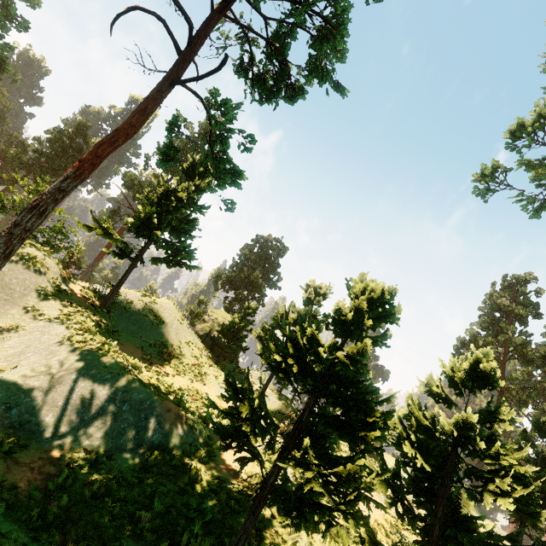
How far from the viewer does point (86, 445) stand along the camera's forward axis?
8.31 m

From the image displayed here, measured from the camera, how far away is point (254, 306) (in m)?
25.0

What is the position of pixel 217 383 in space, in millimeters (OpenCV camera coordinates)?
(-3546, 7120, 17594)

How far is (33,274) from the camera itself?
45.3ft

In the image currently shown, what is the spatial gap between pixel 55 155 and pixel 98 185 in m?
43.6

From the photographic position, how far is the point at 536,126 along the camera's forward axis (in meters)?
16.9

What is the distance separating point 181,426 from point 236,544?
632cm

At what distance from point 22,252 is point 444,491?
19.3 meters

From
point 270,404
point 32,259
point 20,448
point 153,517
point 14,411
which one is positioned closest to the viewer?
point 153,517

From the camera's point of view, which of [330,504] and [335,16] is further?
[335,16]

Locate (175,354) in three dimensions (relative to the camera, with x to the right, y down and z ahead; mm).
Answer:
(-6245, 5209, 17453)

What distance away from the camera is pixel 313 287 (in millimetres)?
22328

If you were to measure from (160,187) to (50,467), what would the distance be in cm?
1496

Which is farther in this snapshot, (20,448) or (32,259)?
(32,259)

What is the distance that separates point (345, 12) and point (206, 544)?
16140mm

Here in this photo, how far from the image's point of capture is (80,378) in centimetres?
954

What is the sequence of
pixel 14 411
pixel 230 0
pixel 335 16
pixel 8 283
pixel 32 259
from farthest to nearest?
pixel 32 259 → pixel 8 283 → pixel 230 0 → pixel 335 16 → pixel 14 411

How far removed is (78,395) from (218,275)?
34.9 m

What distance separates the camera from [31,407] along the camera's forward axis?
331 inches

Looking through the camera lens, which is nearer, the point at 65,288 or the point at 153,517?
the point at 153,517

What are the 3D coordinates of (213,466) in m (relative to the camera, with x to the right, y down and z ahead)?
(-2.03, 6.61, 9.34)

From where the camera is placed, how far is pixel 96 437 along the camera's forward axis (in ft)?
28.1

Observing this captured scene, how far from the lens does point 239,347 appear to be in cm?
2494
